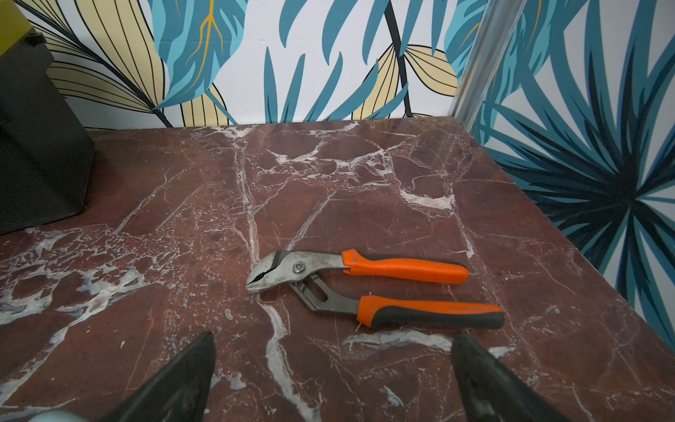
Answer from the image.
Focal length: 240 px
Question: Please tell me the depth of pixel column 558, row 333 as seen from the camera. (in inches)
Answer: Close to 7.5 in.

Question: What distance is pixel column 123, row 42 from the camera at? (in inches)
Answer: Close to 13.2 in.

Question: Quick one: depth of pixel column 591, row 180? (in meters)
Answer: Looks like 0.267 m.

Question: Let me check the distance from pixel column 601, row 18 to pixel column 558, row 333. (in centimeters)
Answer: About 30.4 cm apart.

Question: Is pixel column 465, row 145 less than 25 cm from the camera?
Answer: No

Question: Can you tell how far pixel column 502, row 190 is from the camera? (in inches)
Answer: 11.9 in from the camera.

